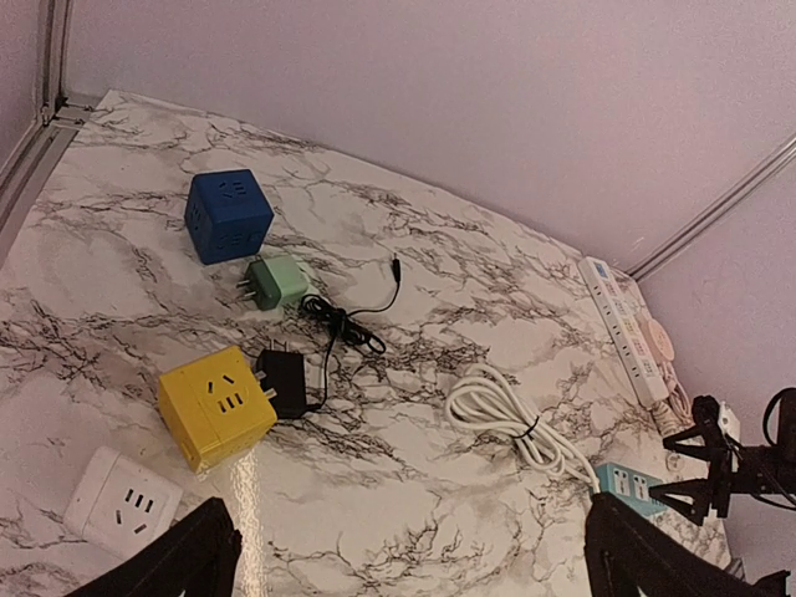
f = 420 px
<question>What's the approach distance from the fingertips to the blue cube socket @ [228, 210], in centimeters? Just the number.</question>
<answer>26.4</answer>
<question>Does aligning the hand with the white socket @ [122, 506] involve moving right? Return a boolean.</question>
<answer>False</answer>
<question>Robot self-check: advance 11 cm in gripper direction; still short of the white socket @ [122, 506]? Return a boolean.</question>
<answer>False</answer>
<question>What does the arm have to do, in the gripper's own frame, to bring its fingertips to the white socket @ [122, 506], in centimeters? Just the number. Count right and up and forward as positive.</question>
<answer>[-15.6, -8.5, 5.1]</answer>
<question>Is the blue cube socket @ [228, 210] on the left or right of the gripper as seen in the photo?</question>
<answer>left</answer>
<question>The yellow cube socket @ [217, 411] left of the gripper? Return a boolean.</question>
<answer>True</answer>
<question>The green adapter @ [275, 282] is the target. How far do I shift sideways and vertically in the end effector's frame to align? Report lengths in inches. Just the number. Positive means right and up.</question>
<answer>[-4.5, -1.6]</answer>
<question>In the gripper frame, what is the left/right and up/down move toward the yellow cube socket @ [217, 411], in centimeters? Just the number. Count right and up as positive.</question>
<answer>[-11.7, -6.9]</answer>
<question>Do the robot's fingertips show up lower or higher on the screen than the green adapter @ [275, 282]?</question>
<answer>Lower</answer>
